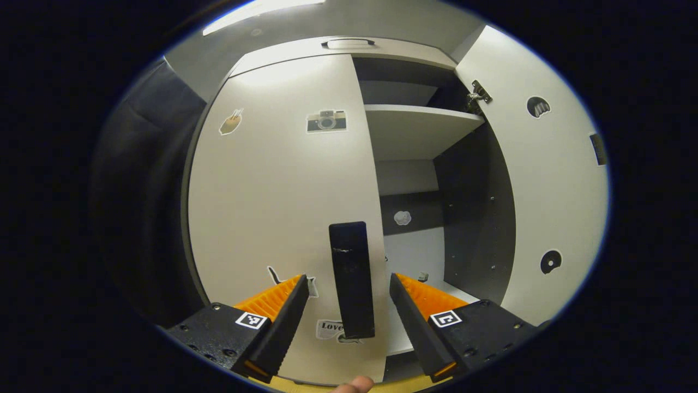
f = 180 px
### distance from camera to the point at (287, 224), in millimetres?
The depth is 176 millimetres.

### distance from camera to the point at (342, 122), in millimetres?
The depth is 194 millimetres.

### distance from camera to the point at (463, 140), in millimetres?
The depth is 324 millimetres.

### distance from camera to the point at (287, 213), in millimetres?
The depth is 177 millimetres.

